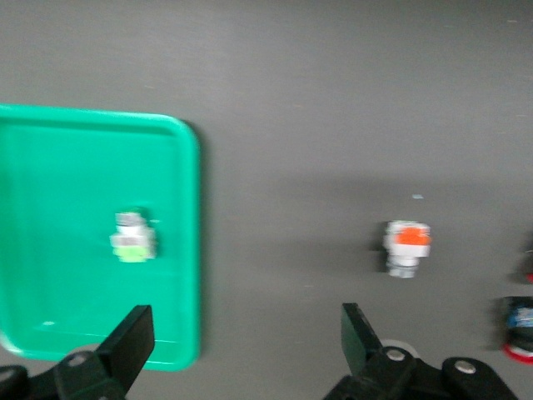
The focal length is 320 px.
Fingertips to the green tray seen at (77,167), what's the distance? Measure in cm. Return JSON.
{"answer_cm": 33.3}

